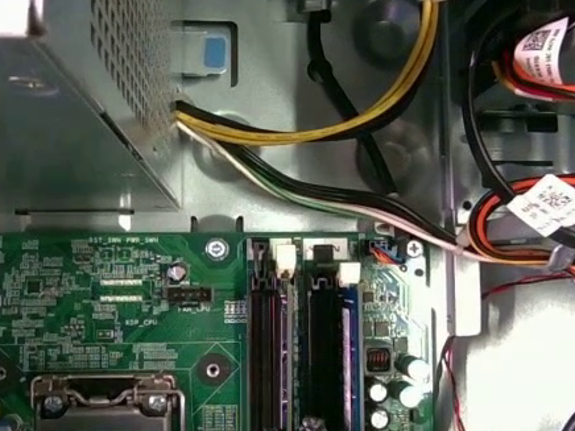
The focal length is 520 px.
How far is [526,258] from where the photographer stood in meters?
0.179

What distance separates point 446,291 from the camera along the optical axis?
0.206m

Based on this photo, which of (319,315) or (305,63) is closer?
(319,315)

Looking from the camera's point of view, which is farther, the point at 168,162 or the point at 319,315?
the point at 319,315

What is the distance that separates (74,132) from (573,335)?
21.2 cm

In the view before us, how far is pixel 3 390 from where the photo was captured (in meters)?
0.175

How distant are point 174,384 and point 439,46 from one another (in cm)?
16.5

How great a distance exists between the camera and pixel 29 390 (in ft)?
0.577

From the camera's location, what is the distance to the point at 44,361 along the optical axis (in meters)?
0.178

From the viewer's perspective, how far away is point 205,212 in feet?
0.655

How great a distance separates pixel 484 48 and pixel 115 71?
12.9cm

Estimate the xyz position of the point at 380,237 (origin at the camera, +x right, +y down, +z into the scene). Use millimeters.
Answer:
(34, 8, 195)

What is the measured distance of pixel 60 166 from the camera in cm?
11.0

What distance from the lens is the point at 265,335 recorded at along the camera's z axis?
0.183m

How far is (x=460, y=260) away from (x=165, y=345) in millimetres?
116

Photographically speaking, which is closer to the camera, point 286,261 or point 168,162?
point 168,162

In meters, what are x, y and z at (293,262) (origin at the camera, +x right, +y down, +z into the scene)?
(0.002, 0.017, 0.184)

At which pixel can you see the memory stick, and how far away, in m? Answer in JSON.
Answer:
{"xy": [289, 345], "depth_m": 0.183}
